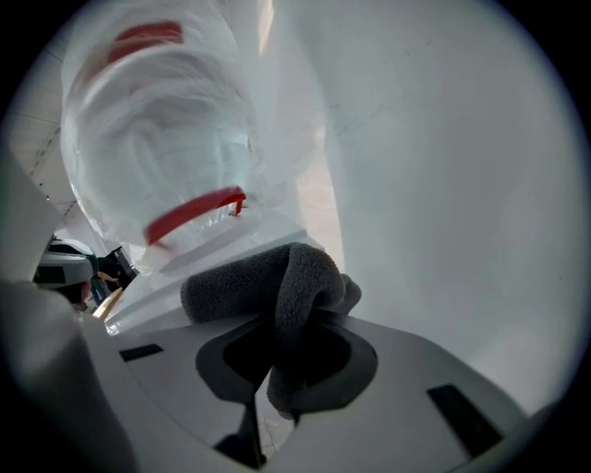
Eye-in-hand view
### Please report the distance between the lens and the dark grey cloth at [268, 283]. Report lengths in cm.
9.7 centimetres

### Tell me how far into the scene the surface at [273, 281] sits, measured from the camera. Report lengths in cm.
9.8 centimetres

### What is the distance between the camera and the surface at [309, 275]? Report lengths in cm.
8.9 centimetres

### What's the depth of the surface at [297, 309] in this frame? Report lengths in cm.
8.2 centimetres

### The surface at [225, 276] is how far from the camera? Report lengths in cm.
9.5 centimetres

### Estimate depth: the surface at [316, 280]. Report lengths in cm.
8.9 centimetres

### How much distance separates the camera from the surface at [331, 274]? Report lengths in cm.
9.6 centimetres

